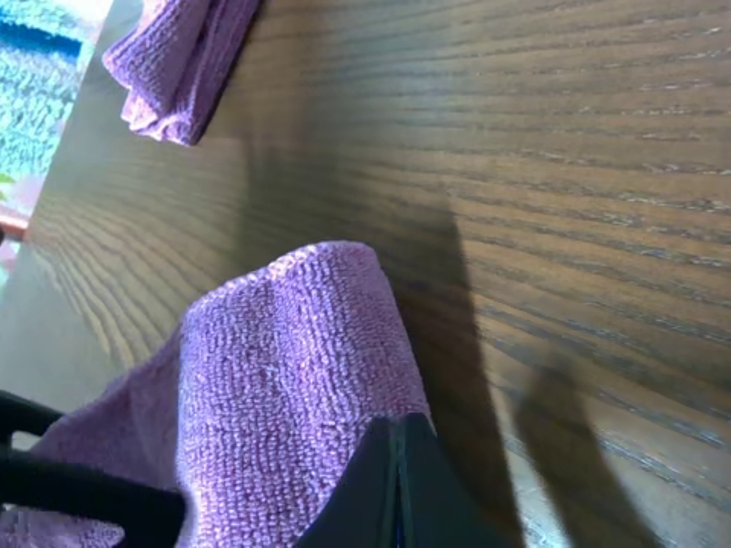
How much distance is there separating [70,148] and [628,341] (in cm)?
64.7

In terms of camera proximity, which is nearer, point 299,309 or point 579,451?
point 579,451

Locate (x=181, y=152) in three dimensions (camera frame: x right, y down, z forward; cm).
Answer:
(-11.3, -7.5, 31.0)

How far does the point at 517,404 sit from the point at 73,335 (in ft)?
1.185

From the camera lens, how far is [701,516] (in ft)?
0.264

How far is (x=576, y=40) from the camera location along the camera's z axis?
123 mm

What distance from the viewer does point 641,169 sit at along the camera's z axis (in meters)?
0.103

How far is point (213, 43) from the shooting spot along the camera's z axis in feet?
0.904

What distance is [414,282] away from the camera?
14.2 centimetres

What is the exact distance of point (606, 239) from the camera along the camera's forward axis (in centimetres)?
10.4

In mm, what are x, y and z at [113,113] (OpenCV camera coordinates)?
(-238, -153, 478)

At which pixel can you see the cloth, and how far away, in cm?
(290, 381), 11.9 cm

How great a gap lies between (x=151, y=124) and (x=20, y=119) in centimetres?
68.1

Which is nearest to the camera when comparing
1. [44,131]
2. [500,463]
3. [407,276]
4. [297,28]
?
[500,463]

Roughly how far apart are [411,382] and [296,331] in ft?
0.102

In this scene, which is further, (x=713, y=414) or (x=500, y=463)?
(x=500, y=463)

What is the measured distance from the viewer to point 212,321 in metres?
0.135

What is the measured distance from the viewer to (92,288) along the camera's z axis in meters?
0.373
